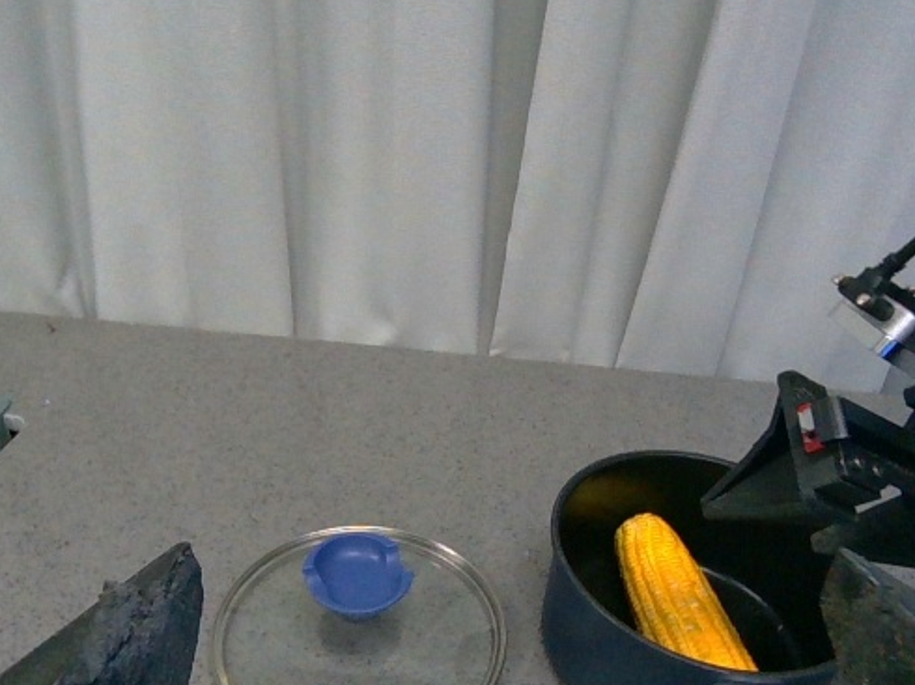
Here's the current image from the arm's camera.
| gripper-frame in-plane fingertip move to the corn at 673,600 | right: 4.6 inches / down: 8.3 inches |
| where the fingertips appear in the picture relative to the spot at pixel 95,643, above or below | above |
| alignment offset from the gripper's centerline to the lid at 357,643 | left: 2.2 inches / down: 10.0 inches |
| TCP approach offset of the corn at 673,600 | 8.8 inches |
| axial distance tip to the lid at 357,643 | 9.3 inches |
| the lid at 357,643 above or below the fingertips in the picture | below |
